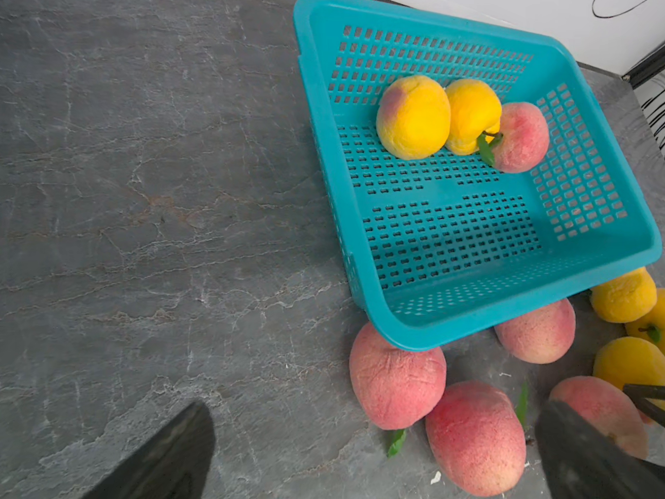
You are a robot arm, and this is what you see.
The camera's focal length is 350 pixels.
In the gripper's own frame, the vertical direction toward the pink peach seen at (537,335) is down.
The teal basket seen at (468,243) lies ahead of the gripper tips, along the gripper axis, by 10.6 inches.
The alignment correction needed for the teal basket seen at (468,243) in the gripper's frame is 4.1 inches to the right and 4.2 inches down.
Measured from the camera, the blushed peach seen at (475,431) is 9.8 inches away.
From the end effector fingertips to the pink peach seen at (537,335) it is 10.3 inches.
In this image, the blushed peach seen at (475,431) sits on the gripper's right.
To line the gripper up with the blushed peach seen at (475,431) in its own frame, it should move 2.9 inches to the right and 6.0 inches down.
